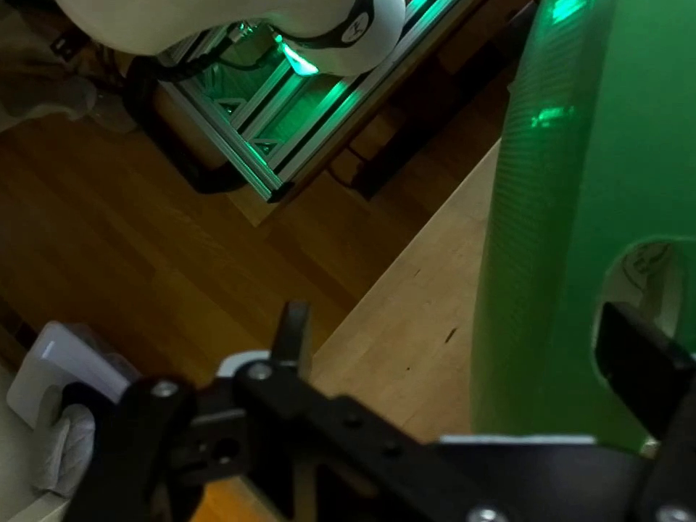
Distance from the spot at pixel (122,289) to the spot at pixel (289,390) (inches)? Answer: Roughly 76.4 inches in a straight line.
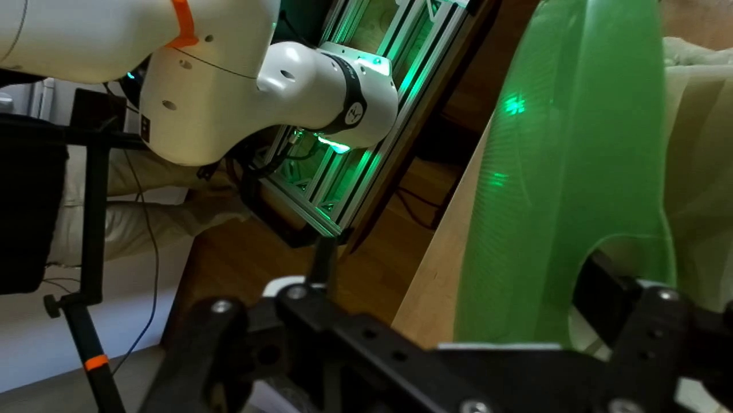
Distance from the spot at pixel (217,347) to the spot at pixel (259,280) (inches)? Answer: Roughly 81.7 inches in a straight line.
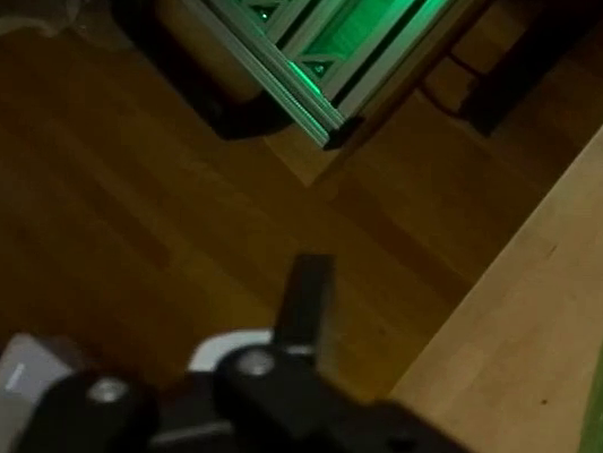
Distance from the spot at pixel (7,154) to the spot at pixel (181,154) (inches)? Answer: Roughly 20.2 inches in a straight line.
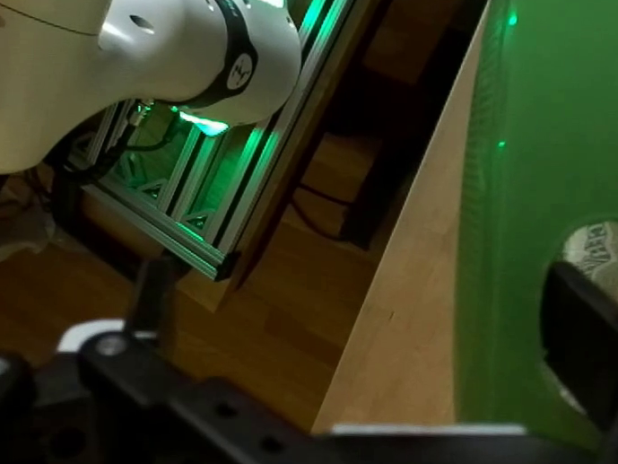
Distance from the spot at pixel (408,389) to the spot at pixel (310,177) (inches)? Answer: Roughly 39.4 inches in a straight line.
